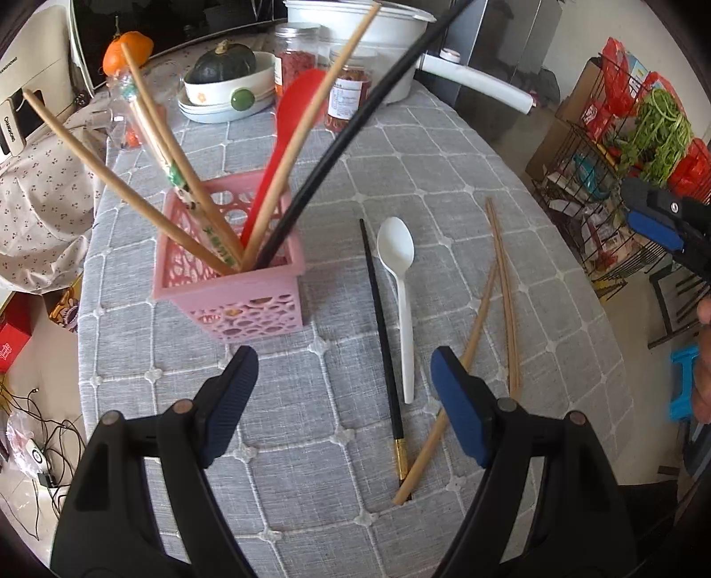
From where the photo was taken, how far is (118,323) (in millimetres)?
188

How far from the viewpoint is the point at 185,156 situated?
0.413 feet

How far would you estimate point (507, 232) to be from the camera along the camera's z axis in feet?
0.905

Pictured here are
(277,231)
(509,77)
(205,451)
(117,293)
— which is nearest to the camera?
(205,451)

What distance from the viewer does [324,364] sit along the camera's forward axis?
0.640 feet

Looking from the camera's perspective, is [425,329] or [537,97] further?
[537,97]

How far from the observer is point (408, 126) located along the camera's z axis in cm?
35.5

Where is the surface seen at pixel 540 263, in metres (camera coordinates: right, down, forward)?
(0.230, -0.019, 0.259)

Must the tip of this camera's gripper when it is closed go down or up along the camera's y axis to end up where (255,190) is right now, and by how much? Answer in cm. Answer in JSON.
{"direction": "up", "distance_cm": 8.9}

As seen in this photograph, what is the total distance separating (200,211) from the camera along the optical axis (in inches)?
5.61

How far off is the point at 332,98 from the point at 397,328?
0.932ft

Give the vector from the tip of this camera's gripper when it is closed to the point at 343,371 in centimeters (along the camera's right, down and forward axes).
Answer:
(0.0, 3.3, 6.3)

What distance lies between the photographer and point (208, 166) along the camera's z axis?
11.18 inches

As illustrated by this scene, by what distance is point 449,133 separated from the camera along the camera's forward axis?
36.4 cm

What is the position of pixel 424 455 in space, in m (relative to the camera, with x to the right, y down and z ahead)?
(0.057, 0.123, 0.158)

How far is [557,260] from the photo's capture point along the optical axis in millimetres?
262

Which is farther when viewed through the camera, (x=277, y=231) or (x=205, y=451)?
(x=277, y=231)

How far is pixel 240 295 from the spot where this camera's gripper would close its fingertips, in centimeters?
5.9

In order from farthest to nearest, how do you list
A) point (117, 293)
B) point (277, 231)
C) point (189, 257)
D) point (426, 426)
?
point (117, 293)
point (426, 426)
point (189, 257)
point (277, 231)

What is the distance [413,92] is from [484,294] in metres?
0.414

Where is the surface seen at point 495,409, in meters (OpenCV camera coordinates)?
(0.047, 0.040, 0.068)

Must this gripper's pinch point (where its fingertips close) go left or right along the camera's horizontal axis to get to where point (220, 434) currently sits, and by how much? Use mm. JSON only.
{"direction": "left", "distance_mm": 37}

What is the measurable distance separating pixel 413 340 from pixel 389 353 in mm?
24

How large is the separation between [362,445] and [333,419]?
0.095 ft

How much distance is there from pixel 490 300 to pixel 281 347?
192mm

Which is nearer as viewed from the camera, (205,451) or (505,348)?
(205,451)

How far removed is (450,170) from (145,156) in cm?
43.1
